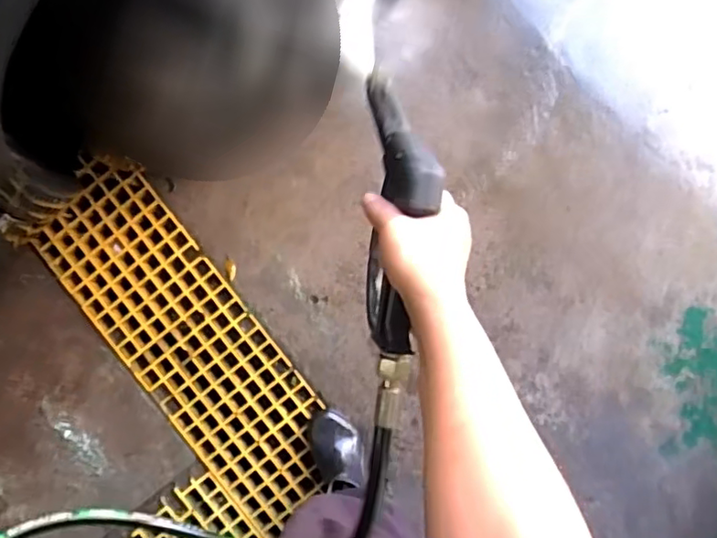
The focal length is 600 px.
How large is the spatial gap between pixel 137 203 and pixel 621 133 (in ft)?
3.358

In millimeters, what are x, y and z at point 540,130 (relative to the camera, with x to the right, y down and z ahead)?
(373, -284, 1238)

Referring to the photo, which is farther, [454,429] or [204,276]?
[204,276]

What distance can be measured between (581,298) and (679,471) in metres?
0.393

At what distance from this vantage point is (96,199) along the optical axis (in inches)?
51.90

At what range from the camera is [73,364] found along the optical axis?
130.6cm

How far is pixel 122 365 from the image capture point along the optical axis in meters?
1.310

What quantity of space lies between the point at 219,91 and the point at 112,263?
0.538 metres

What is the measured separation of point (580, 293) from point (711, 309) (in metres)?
0.251

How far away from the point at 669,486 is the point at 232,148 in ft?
3.539

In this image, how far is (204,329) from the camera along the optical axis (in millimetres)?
1301

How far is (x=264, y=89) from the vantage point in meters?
1.022

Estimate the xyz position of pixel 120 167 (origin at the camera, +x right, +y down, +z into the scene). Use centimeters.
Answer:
(-51.2, -21.7, 130.0)

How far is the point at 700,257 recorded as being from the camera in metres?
1.202

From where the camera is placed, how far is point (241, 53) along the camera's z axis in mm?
937

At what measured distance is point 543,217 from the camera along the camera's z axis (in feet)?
4.014

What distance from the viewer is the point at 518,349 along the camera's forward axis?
1.229 metres

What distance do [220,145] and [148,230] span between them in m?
0.353

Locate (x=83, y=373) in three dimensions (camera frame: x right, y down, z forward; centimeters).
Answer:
(-59.5, 22.7, 130.9)

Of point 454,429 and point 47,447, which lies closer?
point 454,429
